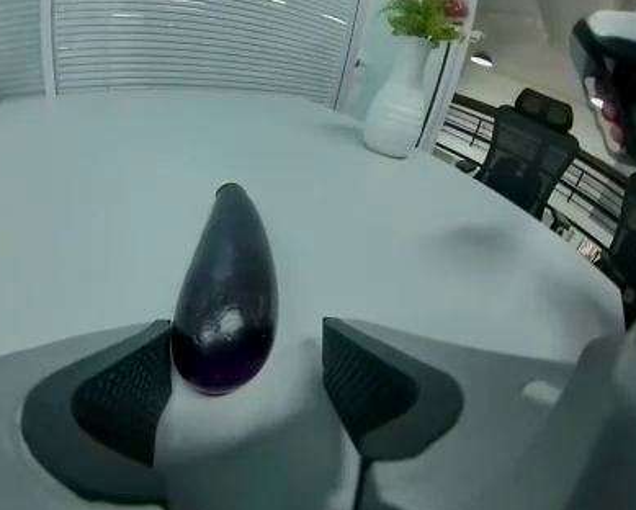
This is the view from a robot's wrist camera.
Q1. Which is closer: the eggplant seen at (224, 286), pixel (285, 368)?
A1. eggplant seen at (224, 286)

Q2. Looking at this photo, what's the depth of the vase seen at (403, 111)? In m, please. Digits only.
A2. 0.370

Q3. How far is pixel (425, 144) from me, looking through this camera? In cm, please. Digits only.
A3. 165.3

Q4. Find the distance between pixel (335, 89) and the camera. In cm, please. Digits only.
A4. 94.8

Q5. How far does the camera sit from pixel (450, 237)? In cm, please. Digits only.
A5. 25.5

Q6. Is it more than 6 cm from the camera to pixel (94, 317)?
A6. yes

